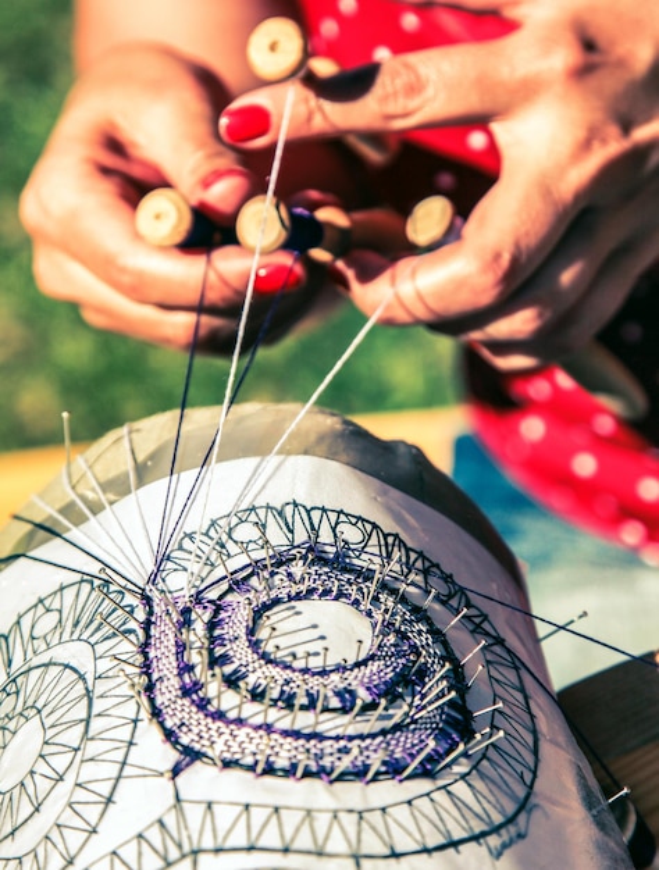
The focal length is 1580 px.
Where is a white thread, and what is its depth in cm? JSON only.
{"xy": [241, 323], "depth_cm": 42.0}
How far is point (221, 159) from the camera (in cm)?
46.7
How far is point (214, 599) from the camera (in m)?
0.361
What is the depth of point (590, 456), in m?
0.629
